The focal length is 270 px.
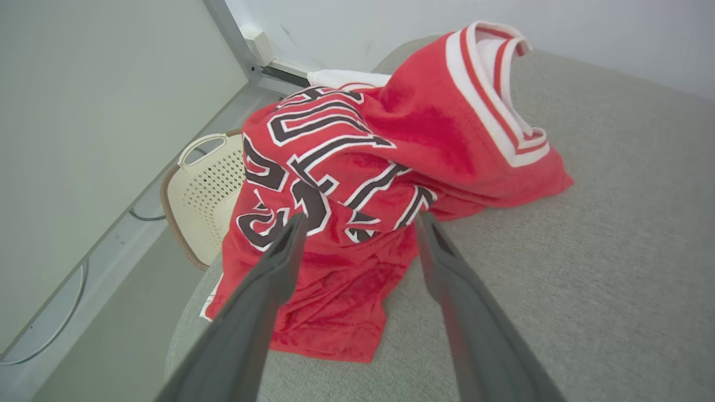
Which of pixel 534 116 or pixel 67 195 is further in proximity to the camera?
pixel 67 195

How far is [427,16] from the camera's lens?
46.8 centimetres

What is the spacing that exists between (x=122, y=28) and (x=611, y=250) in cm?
80.7

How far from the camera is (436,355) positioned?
6.80 inches

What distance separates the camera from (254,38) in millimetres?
739

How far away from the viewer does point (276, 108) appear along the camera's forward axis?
0.172 m

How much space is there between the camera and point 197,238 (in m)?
0.548

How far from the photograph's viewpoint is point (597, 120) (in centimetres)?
22.9

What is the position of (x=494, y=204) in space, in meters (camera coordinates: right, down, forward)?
(0.097, -0.006, 0.191)

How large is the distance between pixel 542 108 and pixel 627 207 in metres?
0.114

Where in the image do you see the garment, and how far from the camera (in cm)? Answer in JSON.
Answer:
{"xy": [362, 167], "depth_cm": 13.4}

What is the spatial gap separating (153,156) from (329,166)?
0.718m

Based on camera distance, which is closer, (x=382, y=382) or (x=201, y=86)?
(x=382, y=382)

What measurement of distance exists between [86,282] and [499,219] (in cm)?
130.7

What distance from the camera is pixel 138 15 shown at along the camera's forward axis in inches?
19.86

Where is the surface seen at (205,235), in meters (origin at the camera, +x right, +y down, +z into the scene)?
(-0.334, 0.051, 0.583)

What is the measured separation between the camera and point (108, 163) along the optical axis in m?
0.569

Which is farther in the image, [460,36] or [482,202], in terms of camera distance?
[482,202]
